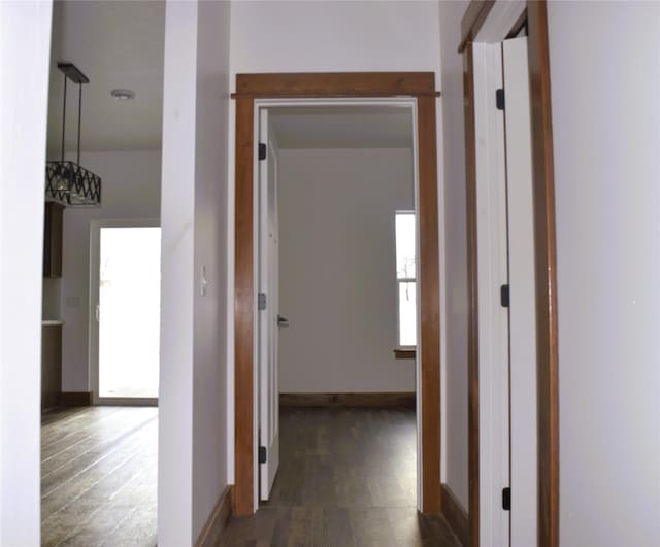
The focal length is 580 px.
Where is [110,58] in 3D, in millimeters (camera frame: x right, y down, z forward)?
(-1426, -1403, 3783)

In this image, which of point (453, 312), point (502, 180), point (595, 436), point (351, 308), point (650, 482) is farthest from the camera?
point (351, 308)

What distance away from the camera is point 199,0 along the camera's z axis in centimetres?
218

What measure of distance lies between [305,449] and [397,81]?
8.47 ft

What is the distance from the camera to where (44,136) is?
58 centimetres

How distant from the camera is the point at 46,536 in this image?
2576 millimetres

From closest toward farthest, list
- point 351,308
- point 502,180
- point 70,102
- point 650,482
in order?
point 650,482
point 502,180
point 70,102
point 351,308

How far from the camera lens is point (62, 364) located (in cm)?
610

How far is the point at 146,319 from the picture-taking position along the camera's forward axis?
636cm

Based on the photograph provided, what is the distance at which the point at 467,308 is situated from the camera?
2352 mm

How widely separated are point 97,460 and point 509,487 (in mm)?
2833

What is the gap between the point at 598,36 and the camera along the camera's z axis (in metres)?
1.24

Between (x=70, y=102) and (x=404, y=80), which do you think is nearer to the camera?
(x=404, y=80)

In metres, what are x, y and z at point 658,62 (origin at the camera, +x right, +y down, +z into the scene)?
(0.58, -0.37, 1.02)

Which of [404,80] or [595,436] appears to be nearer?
[595,436]

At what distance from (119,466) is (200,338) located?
206 cm

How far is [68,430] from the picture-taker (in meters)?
4.85

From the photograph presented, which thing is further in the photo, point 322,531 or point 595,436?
point 322,531

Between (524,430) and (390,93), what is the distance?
5.59 feet

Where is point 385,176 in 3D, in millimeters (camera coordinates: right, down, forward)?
(581, -1021, 6125)

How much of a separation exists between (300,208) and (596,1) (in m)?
4.93

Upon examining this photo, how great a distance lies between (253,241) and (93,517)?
5.08 ft

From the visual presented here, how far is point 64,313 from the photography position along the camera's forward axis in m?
6.16
